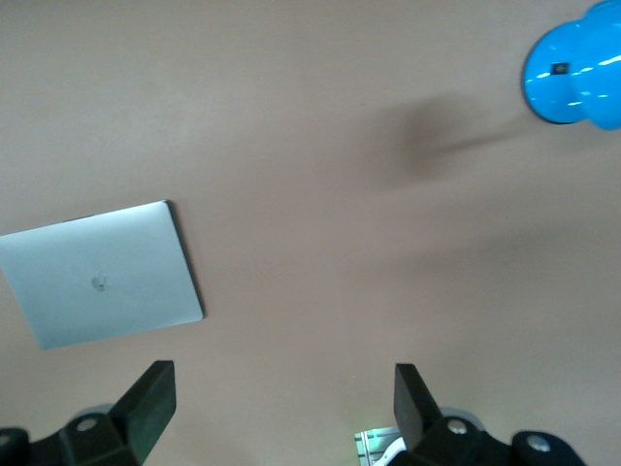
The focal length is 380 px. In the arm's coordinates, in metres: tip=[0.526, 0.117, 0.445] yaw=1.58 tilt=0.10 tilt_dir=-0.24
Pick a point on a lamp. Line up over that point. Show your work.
Lamp: pixel (572, 68)
Where the gripper would land: (310, 211)
Error right in the image ≈ 0.260 m
Error up in the image ≈ 0.169 m
Image right, in the arm's axes = (cos(yaw), sin(yaw)) = (cos(1.58), sin(1.58)) = (-0.009, 1.000)
Image up, in the arm's axes = (-sin(yaw), cos(yaw)) = (-1.000, -0.009)
Move = error right · image right + error up · image up = 0.260 · (-0.009, 1.000) + 0.169 · (-1.000, -0.009) = (-0.171, 0.258) m
Goal = tip + move = (0.526, 0.117) + (-0.171, 0.258) = (0.355, 0.375) m
Length of the move = √((-0.171)² + 0.258²) = 0.310 m
Lined up before the move (within 0.02 m)? 0.310 ≥ 0.02, so no
